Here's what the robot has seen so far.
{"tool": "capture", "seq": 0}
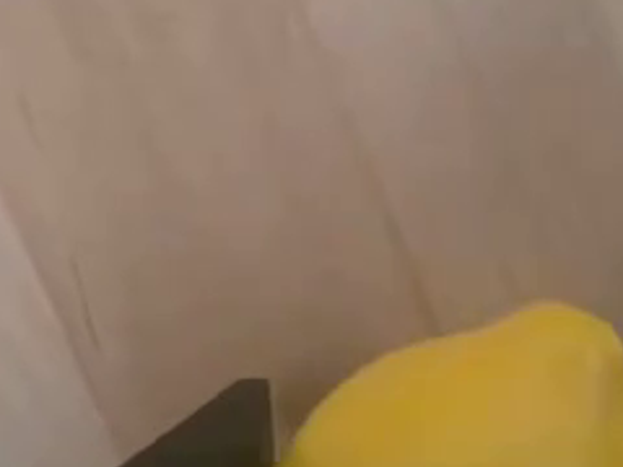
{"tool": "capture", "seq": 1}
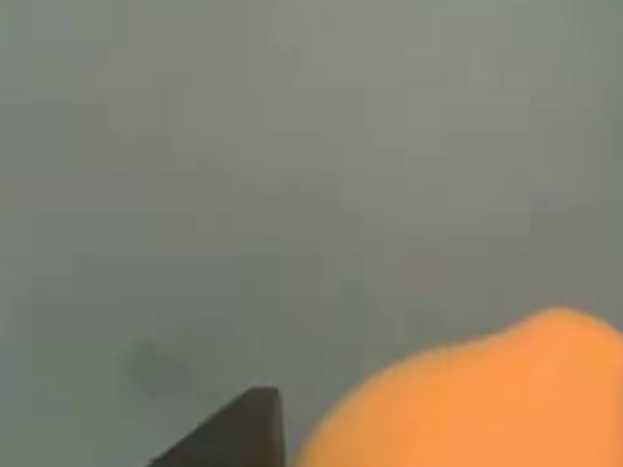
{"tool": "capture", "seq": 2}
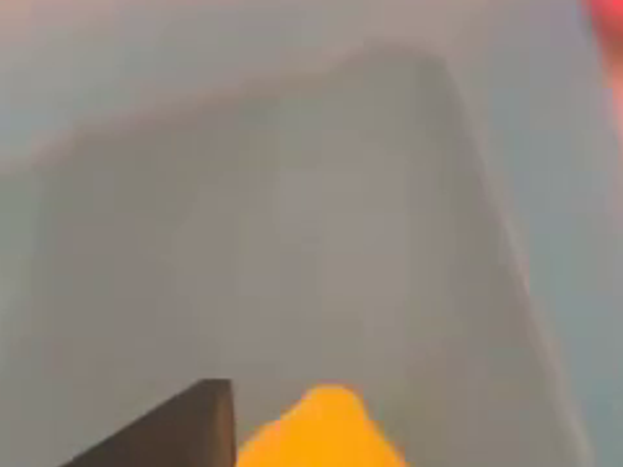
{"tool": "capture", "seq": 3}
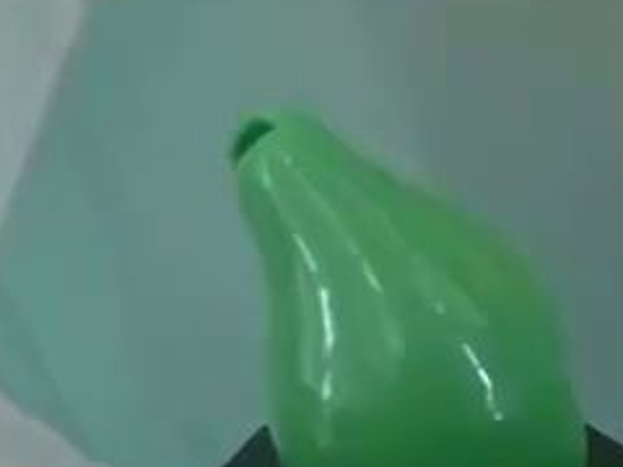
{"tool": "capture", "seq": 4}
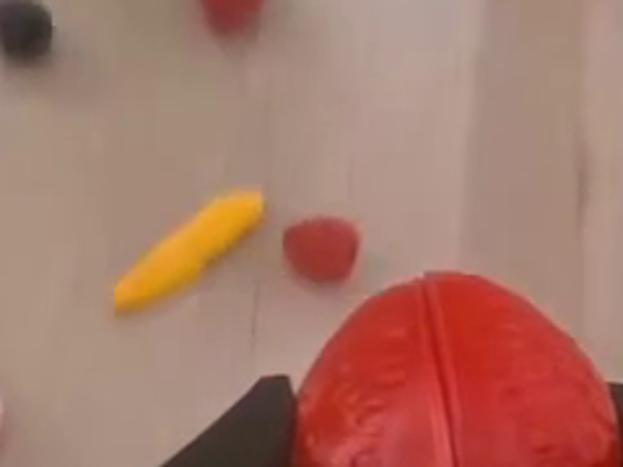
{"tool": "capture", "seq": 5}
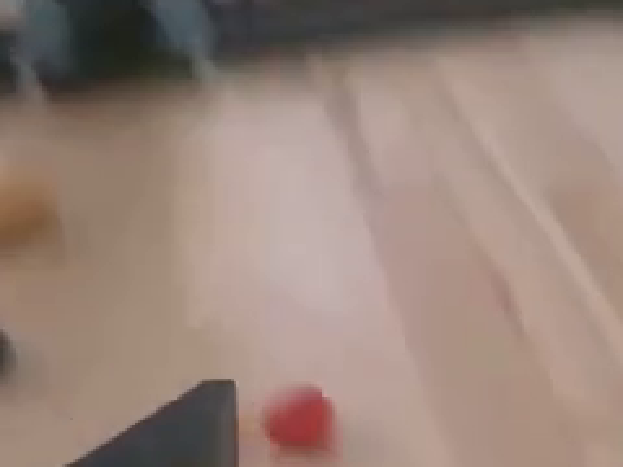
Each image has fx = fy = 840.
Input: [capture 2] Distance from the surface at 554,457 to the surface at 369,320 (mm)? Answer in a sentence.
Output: The distance separating the surface at 369,320 and the surface at 554,457 is roughly 54 mm.
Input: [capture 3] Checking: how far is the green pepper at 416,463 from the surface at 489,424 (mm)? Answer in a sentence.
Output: The straight-line distance between the green pepper at 416,463 and the surface at 489,424 is 7 mm.
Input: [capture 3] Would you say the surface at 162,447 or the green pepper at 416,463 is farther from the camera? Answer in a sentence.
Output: Comparing the green pepper at 416,463 and the surface at 162,447, the more distant object is the surface at 162,447.
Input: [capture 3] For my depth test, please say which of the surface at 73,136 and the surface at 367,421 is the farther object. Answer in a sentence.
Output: Of the pair the surface at 73,136 and the surface at 367,421, the one farther out is the surface at 73,136.
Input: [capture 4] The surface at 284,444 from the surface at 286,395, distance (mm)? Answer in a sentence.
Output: distance from the surface at 284,444 to the surface at 286,395 is roughly 13 mm
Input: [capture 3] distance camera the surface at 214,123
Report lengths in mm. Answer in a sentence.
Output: The range from the camera to the surface at 214,123 is 154 mm.
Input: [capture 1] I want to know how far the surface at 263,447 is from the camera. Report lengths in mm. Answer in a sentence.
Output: The range from the camera to the surface at 263,447 is 90 mm.
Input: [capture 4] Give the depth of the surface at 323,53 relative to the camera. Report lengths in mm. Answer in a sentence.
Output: The surface at 323,53 has a depth from the camera of 357 mm.
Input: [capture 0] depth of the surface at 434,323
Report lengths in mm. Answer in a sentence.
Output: The surface at 434,323 has a depth from the camera of 104 mm.
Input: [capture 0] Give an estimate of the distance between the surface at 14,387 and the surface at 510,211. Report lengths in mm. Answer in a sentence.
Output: Measured point to point, the surface at 14,387 and the surface at 510,211 are 70 mm apart.
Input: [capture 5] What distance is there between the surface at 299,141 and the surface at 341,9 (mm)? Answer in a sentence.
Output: A string stretched from the surface at 299,141 to the surface at 341,9 would measure 147 mm.
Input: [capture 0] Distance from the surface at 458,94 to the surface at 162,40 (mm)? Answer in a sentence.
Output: Going straight from the surface at 162,40 to the surface at 458,94 covers 38 mm.
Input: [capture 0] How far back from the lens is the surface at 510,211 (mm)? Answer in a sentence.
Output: The camera sees the surface at 510,211 at a depth of 102 mm.
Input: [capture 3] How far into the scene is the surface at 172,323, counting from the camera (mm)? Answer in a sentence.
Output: The distance between the lens and the surface at 172,323 is 165 mm.
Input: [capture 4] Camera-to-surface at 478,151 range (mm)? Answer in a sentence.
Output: The camera is separated from the surface at 478,151 by 345 mm.
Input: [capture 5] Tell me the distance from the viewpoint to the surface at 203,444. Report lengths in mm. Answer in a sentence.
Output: The surface at 203,444 appears at a camera distance of 91 mm.
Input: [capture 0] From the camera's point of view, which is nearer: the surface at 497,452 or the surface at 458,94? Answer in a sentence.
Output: The surface at 497,452 and the surface at 458,94 differ in depth, and the closer of them is the surface at 497,452.
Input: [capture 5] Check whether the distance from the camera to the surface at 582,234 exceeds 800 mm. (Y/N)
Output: N
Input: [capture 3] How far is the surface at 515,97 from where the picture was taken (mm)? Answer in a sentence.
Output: The image puts the surface at 515,97 at a depth of 134 mm.
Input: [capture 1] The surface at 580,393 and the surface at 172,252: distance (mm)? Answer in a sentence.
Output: Measured point to point, the surface at 580,393 and the surface at 172,252 are 65 mm apart.
